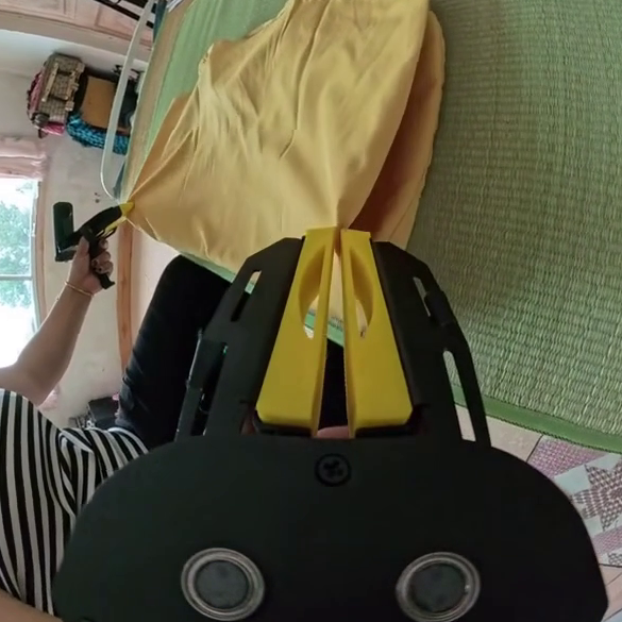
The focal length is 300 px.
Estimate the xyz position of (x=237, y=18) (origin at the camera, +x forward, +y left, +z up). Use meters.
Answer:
(0.378, 0.158, 0.543)

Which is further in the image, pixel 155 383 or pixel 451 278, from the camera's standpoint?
pixel 155 383

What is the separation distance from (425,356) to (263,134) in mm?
350

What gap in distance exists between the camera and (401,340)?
77 millimetres

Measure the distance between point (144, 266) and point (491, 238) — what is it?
3.07 m

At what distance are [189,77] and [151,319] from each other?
551 mm

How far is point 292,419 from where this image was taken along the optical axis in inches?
2.61

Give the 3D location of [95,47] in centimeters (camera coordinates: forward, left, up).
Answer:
(114.5, 151.6, 160.3)

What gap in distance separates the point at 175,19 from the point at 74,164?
94.59 inches

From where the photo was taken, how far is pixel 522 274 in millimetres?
178

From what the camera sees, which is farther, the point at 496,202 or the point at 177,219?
the point at 177,219

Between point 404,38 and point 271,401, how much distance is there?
285 mm

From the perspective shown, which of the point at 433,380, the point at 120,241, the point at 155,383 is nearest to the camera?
the point at 433,380

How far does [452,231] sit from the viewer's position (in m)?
0.21

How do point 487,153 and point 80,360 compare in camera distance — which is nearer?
point 487,153

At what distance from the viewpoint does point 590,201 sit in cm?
13.7

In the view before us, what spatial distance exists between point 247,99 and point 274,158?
0.402ft

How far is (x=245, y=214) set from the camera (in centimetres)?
36.8

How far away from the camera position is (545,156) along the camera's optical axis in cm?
14.9

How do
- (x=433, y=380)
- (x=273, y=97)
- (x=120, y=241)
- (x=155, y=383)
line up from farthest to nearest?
1. (x=120, y=241)
2. (x=155, y=383)
3. (x=273, y=97)
4. (x=433, y=380)

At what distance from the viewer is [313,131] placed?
264 mm

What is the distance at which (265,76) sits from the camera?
310 mm

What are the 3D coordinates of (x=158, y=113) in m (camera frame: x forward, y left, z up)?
(0.667, 0.455, 0.536)
